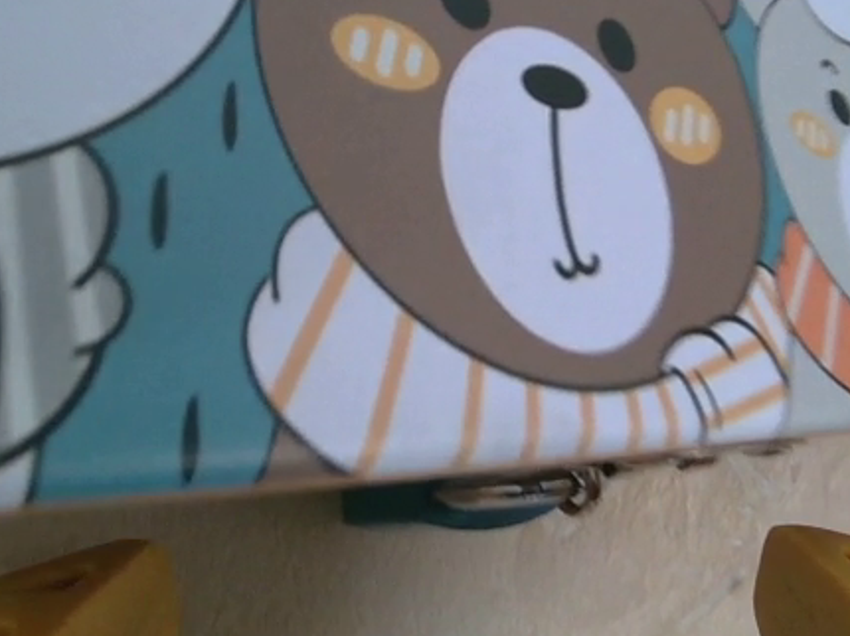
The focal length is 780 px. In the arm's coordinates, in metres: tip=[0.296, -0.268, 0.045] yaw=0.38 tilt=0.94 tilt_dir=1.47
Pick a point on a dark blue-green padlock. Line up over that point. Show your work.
Dark blue-green padlock: pixel (418, 504)
Going straight down, the gripper lands at: (350, 572)
Error right in the image ≈ 0.010 m
Error up in the image ≈ 0.010 m
Image right, in the arm's axes = (cos(yaw), sin(yaw)) = (cos(0.38), sin(0.38)) = (0.929, 0.371)
Image up, in the arm's axes = (-sin(yaw), cos(yaw)) = (-0.371, 0.929)
Move = error right × image right + error up × image up = 0.010 × (0.929, 0.371) + 0.010 × (-0.371, 0.929) = (0.006, 0.013) m
Target = tip + move = (0.296, -0.268) + (0.006, 0.013) = (0.302, -0.255) m
Distance to move = √(0.006² + 0.013²) = 0.014 m
Lined up already (within 0.02 m)? 0.014 < 0.02, so yes
